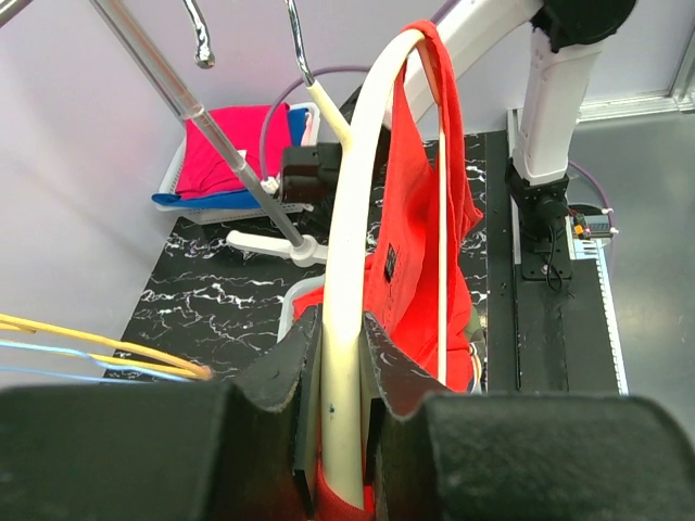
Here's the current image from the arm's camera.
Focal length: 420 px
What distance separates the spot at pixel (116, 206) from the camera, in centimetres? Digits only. 84.8
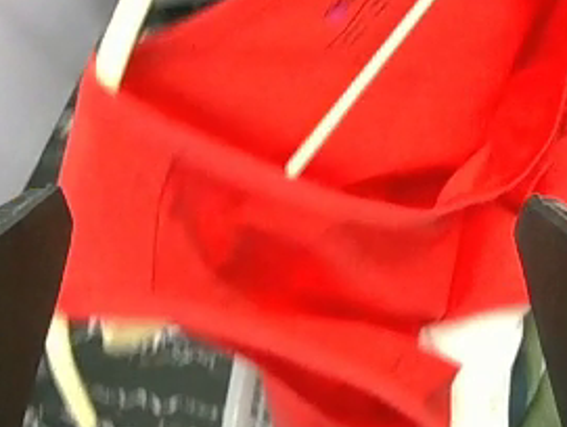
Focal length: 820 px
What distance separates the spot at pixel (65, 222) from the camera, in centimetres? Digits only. 15.2
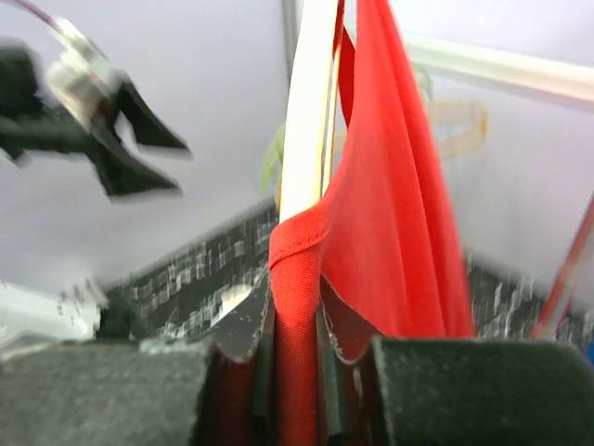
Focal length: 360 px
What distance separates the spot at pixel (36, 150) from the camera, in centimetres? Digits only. 42.8
